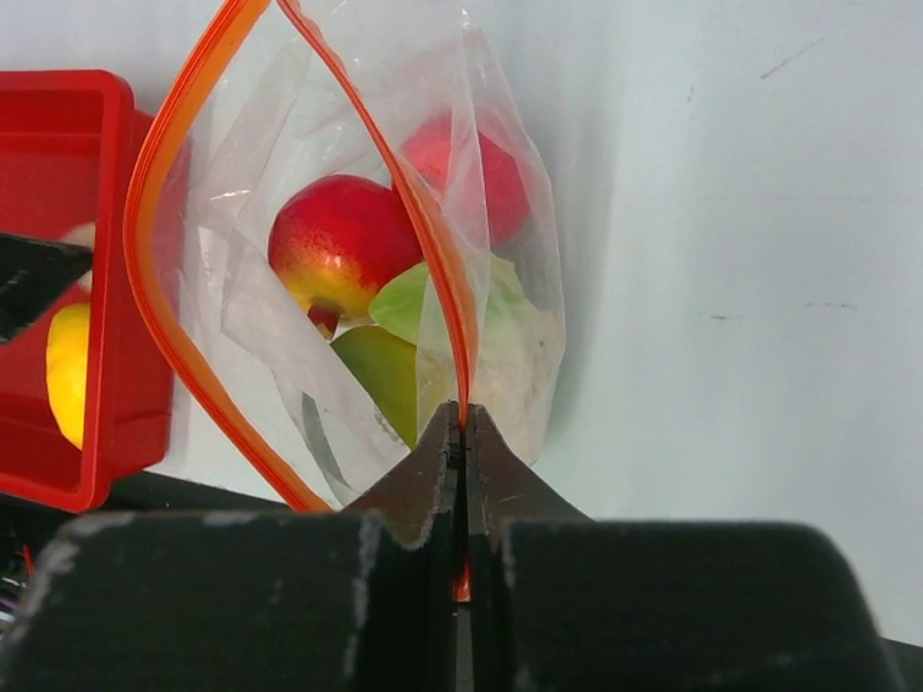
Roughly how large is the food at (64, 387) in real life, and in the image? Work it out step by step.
Actual size ≈ 9.3 cm
Edges: (62, 435), (70, 305)
Size in pixels = √((70 - 62)² + (435 - 305)²) = 130 px
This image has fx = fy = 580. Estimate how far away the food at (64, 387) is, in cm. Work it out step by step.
Depth = focal length × actual size / size in pixels = 580 × 9.3 / 130 = 41.5 cm
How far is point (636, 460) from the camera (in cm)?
34.7
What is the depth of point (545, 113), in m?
0.356
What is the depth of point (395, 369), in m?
0.240
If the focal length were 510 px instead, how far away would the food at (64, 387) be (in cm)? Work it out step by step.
Depth = focal length × actual size / size in pixels = 510 × 9.3 / 130 = 36.5 cm
